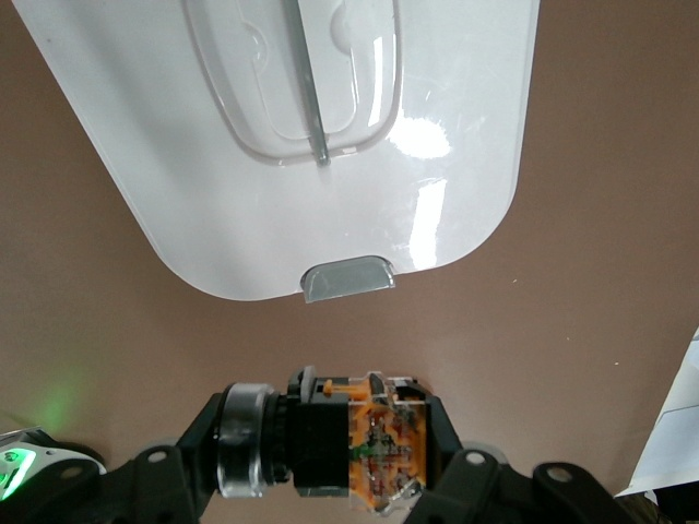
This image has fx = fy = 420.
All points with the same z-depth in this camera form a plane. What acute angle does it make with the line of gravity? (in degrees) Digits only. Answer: 52
